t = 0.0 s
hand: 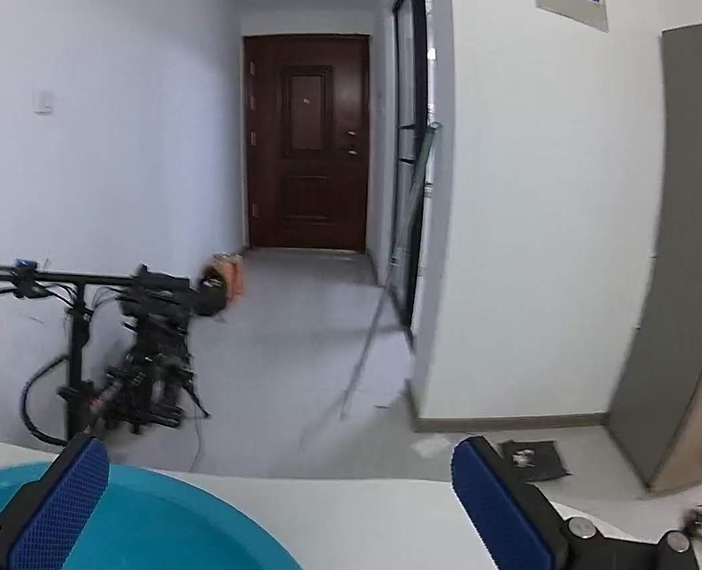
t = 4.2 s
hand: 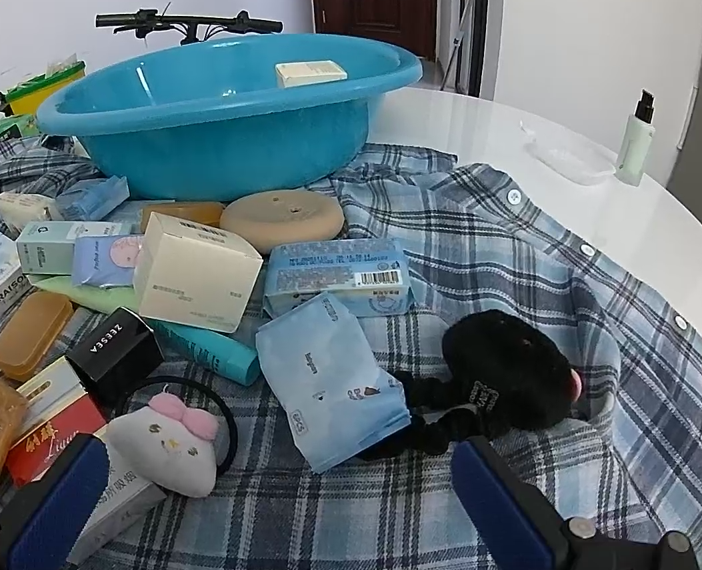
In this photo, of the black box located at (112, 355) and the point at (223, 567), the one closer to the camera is the point at (223, 567).
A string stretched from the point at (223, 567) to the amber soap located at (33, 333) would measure 0.18 meters.
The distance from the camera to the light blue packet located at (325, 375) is 0.16 meters.
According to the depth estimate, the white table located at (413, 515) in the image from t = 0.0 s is 0.37 meters from the camera.
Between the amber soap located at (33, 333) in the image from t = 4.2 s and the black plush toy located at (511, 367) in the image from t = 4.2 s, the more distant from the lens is the amber soap.
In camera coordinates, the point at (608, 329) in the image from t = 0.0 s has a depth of 1.52 meters.
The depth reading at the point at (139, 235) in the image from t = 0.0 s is 1.74 meters.
